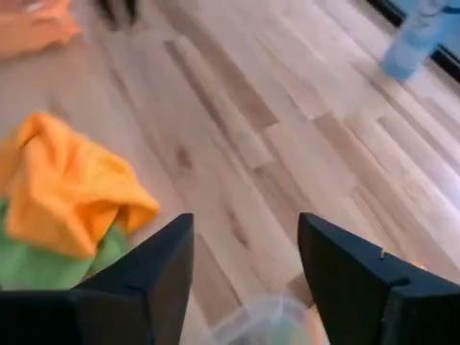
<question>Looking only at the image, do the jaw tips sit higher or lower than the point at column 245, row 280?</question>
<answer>Higher.</answer>
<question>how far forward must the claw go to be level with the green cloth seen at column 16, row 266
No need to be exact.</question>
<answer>Approx. 159 mm.</answer>
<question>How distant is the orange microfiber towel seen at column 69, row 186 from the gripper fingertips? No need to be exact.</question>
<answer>Approx. 258 mm.</answer>
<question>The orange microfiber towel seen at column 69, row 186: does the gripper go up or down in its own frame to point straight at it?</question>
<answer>Down.</answer>
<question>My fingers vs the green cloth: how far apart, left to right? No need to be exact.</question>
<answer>Left by 215 mm.</answer>
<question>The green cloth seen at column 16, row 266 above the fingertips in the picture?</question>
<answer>No.</answer>
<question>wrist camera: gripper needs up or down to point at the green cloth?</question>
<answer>Down.</answer>
